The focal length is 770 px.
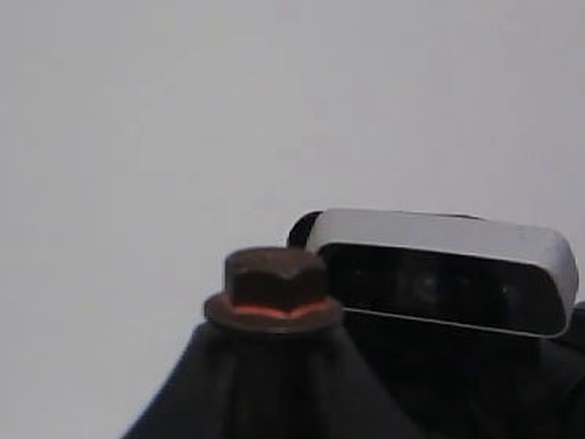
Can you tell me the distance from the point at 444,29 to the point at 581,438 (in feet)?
1.406

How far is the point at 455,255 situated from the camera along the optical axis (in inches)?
8.78

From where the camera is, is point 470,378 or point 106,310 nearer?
point 470,378

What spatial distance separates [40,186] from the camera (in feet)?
2.301

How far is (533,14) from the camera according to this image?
64.6 centimetres

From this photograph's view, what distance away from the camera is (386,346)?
258 millimetres

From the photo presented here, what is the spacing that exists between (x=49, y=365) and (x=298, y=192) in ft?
0.954

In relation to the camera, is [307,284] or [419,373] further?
[419,373]

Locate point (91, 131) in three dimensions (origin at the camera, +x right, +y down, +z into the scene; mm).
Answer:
(-180, -79, 687)

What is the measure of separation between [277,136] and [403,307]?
0.457 m

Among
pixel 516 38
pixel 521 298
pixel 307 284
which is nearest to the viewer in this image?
pixel 307 284

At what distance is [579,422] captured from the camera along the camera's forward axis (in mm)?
295

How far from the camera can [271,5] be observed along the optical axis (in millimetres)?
654

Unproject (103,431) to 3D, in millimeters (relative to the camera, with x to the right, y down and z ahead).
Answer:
(-181, 202, 753)

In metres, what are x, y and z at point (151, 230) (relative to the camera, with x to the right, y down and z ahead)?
(-0.129, 0.010, 0.705)

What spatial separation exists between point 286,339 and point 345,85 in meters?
0.581

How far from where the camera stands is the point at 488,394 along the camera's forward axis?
0.905 ft

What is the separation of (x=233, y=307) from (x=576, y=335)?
243 millimetres

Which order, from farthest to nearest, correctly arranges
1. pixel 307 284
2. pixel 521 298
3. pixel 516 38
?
1. pixel 516 38
2. pixel 521 298
3. pixel 307 284

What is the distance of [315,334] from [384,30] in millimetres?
582

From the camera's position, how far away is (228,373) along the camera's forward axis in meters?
0.100

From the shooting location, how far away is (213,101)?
675mm

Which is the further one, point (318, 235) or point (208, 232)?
point (208, 232)
